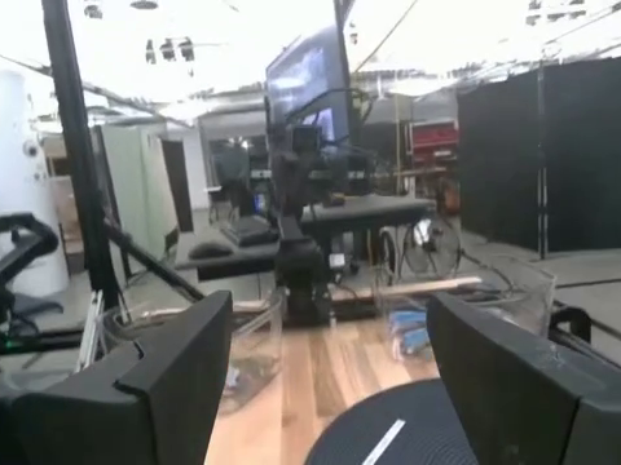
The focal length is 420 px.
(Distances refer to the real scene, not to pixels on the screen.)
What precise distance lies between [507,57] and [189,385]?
5453 mm

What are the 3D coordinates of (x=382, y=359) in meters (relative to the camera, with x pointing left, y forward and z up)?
(-0.107, 0.638, -0.192)

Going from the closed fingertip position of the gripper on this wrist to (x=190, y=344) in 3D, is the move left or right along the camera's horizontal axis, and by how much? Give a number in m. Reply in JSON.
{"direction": "left", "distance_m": 0.027}

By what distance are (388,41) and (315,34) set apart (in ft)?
12.90

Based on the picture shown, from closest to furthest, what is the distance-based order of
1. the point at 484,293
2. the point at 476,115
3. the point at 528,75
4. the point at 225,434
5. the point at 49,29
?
1. the point at 225,434
2. the point at 49,29
3. the point at 484,293
4. the point at 528,75
5. the point at 476,115

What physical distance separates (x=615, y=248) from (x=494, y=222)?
105.7 cm

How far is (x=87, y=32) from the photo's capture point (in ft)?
13.74

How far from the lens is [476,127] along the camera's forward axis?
455.8 cm

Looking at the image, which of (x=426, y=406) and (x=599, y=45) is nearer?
(x=426, y=406)

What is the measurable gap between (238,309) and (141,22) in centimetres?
439.1

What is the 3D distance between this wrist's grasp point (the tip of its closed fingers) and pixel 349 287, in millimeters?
825

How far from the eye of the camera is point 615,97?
12.147 ft

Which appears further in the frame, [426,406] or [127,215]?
[127,215]

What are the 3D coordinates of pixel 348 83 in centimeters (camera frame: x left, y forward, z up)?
(-9.7, 109.2, 38.5)

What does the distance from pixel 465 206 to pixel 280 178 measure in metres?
4.75

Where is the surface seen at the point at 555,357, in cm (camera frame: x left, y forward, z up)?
(-4.1, 7.2, -2.1)

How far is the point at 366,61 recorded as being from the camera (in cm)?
476.8

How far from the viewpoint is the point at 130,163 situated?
462.0cm

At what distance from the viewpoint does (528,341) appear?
0.254 feet

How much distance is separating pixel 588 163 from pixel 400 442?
4.16m

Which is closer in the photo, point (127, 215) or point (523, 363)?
point (523, 363)

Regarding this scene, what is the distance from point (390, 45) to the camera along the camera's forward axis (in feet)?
15.47

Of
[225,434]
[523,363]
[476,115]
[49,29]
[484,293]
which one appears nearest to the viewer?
[523,363]

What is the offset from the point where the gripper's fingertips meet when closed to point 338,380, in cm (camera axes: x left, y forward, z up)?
(-3.2, 48.0, -18.8)

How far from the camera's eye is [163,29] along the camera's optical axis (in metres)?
4.31

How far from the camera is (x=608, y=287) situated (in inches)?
126.52

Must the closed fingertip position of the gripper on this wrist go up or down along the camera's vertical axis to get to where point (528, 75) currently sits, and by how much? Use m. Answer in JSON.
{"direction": "up", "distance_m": 1.419}
